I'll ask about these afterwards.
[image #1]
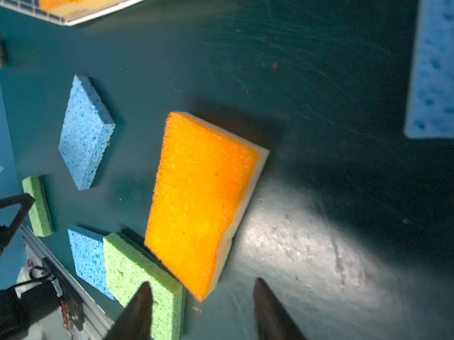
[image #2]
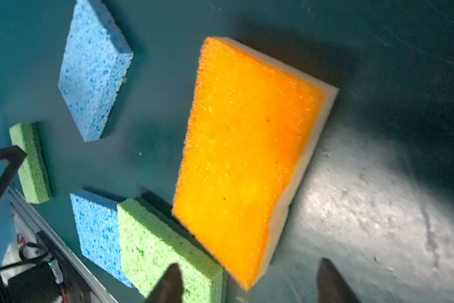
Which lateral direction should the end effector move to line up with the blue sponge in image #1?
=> left
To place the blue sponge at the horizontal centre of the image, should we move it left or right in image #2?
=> right
